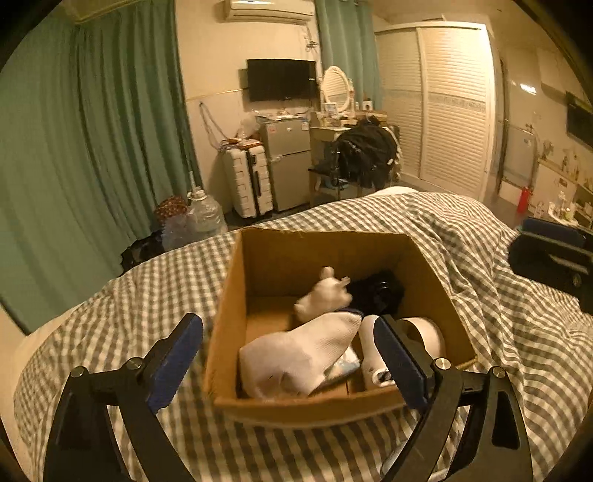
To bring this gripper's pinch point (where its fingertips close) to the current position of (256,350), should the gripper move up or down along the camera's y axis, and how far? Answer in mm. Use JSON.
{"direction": "down", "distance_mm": 53}

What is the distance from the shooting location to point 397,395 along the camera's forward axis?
0.417 ft

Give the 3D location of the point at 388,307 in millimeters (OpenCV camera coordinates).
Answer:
(131, 71, 275)

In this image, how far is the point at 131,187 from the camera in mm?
1627

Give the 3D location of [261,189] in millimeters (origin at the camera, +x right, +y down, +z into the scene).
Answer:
(-220, -525, 1803)

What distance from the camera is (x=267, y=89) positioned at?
169.9 cm

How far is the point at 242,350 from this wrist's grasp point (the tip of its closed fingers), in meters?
0.103

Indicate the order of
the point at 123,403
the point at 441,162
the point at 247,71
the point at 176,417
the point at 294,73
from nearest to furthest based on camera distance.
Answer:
1. the point at 123,403
2. the point at 176,417
3. the point at 247,71
4. the point at 294,73
5. the point at 441,162

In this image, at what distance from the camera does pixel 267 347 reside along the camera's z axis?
19.1 cm

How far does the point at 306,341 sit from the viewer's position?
191 mm

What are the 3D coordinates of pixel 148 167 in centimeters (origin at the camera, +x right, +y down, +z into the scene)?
(-127.2, -78.3, 169.0)

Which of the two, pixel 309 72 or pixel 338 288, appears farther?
pixel 309 72

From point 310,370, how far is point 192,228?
1.502 meters

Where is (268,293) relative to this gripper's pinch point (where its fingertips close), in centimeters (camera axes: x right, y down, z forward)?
(-2.7, 2.0, 17.9)

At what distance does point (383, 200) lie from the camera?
529mm

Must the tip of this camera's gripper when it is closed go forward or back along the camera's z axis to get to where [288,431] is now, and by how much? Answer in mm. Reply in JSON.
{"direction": "forward", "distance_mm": 49}

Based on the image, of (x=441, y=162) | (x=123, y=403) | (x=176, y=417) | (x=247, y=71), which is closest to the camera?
(x=123, y=403)

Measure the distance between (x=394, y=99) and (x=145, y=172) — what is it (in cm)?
285.0

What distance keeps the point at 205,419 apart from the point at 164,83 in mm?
2249

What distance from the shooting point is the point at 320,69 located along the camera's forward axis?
1.802m

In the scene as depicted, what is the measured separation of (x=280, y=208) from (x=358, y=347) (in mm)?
1840

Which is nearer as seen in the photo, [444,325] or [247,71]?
[444,325]

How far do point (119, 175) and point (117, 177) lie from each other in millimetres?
23

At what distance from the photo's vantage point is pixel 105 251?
129.4 centimetres

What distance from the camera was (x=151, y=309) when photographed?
0.307 metres

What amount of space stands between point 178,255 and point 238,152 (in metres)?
1.377

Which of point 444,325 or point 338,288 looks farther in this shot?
point 338,288
